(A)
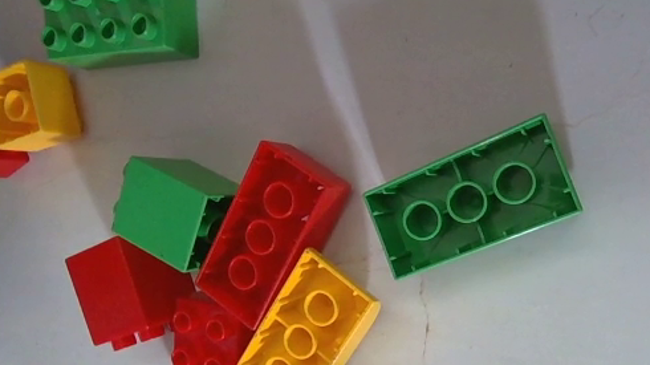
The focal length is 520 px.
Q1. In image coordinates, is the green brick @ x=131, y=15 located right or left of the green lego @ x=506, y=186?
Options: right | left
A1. left

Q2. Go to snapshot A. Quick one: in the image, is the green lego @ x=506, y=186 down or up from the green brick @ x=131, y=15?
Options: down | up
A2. down

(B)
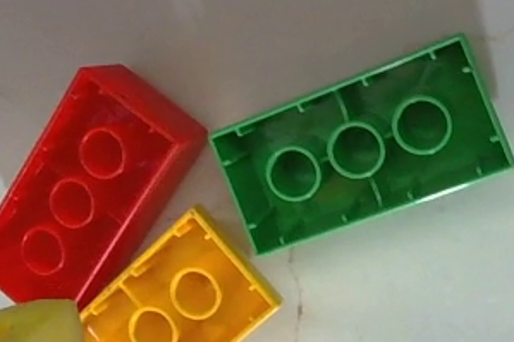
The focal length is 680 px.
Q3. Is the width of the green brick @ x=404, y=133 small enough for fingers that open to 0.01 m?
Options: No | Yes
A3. No

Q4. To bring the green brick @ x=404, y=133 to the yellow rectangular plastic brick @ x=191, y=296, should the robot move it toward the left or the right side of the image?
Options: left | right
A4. left

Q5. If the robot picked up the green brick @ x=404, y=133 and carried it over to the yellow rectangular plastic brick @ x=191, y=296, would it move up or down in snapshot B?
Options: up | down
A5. down

